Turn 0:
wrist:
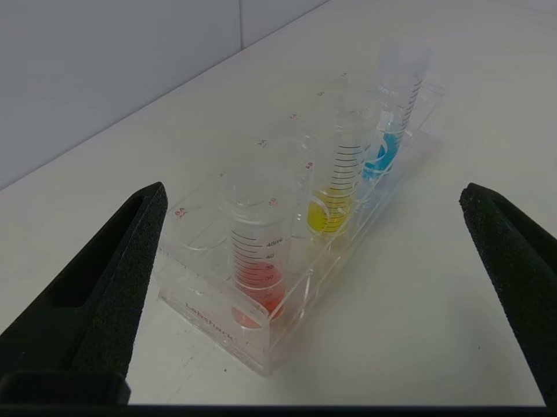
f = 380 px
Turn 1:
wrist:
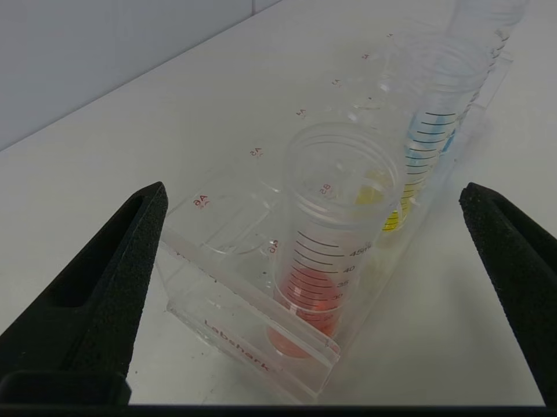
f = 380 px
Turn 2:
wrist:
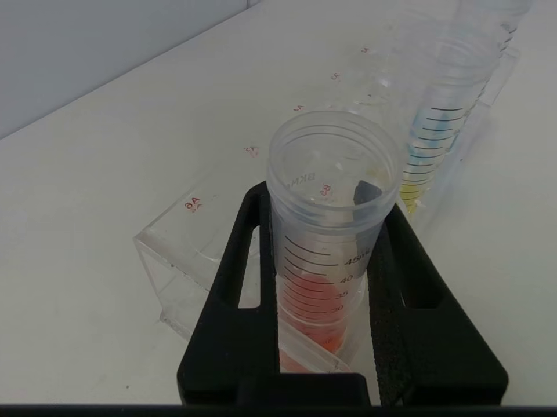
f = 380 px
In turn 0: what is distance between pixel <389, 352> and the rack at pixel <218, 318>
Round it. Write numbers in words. Eleven centimetres
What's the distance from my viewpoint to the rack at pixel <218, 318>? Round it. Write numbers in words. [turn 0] Twenty-one centimetres
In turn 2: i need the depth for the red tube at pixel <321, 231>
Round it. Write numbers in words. Ten centimetres
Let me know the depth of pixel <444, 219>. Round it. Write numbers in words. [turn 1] Twenty-five centimetres
